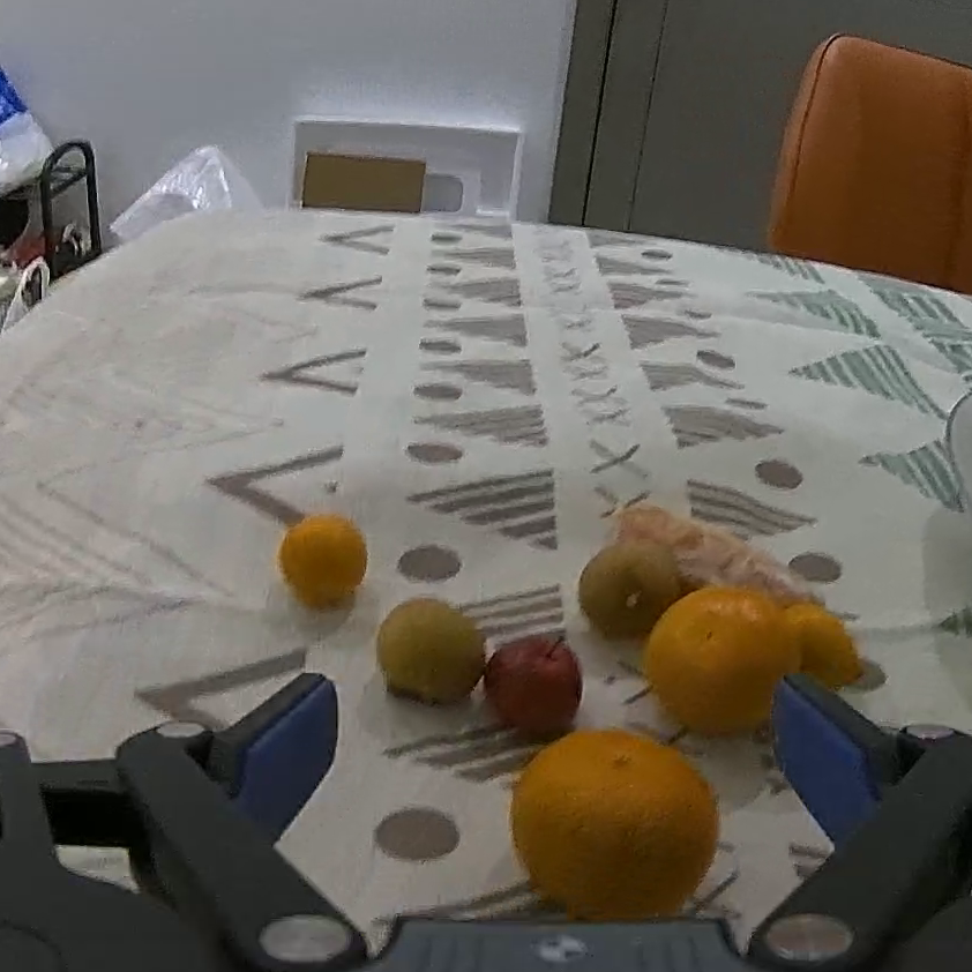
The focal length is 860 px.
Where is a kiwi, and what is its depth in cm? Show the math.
Pixel: (432, 649)
Edge pixels: (377, 636), (484, 666)
Size in the image = √((484 − 377)² + (666 − 636)²) = 111 px
Actual size ≈ 2.8 cm
Depth = focal length × actual size / size in the image = 860 × 2.8 / 111 = 21.7 cm
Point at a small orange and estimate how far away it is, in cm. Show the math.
Pixel: (322, 559)
Edge pixels: (322, 514), (322, 611)
Size in the image = 611 − 514 = 97 px
Actual size ≈ 2.7 cm
Depth = focal length × actual size / size in the image = 860 × 2.7 / 97 = 23.9 cm
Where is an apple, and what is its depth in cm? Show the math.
Pixel: (533, 686)
Edge pixels: (485, 699), (582, 679)
Size in the image = √((582 − 485)² + (699 − 679)²) = 99 px
Actual size ≈ 2.4 cm
Depth = focal length × actual size / size in the image = 860 × 2.4 / 99 = 20.8 cm
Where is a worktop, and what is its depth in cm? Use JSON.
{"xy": [106, 430], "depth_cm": 28.5}
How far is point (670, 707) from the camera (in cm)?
20.6
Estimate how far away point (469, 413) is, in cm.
32.0
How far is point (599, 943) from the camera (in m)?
0.059
